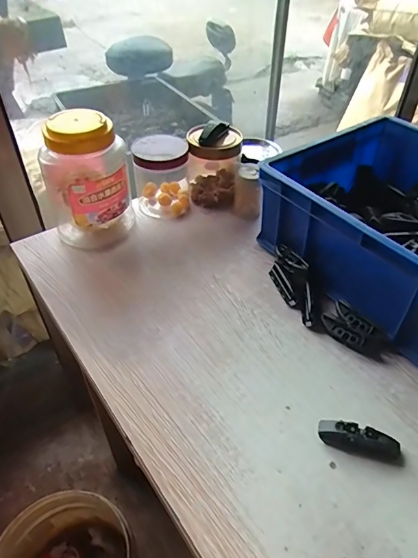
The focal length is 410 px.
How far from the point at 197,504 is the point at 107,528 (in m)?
0.767

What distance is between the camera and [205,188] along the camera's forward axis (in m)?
0.684

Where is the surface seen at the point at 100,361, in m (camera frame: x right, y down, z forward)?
(-0.121, 0.092, 0.455)

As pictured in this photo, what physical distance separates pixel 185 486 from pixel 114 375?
5.39 inches

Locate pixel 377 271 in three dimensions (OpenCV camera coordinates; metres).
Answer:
(0.181, -0.008, 0.438)

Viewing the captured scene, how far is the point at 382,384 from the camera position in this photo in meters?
0.433

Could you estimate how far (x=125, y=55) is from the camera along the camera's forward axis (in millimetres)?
1757

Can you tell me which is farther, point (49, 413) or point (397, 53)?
point (397, 53)

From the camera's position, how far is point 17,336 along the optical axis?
1179 mm

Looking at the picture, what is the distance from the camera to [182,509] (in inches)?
13.65

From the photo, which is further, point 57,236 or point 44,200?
point 44,200

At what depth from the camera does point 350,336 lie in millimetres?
458

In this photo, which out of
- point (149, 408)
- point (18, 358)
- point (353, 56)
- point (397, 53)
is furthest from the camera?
point (353, 56)

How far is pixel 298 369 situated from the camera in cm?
44.5

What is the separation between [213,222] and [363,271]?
0.268 metres

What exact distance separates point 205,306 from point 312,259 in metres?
0.147

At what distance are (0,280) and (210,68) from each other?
1.367 metres

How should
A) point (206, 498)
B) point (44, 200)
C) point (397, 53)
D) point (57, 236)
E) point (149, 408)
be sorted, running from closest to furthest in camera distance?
point (206, 498)
point (149, 408)
point (57, 236)
point (44, 200)
point (397, 53)

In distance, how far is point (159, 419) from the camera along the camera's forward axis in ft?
1.318

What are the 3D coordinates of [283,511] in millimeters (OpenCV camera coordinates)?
(63, 197, 345)

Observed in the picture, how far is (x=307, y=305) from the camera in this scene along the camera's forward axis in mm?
496

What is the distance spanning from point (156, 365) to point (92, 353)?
0.078 meters

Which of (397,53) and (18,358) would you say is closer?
(18,358)
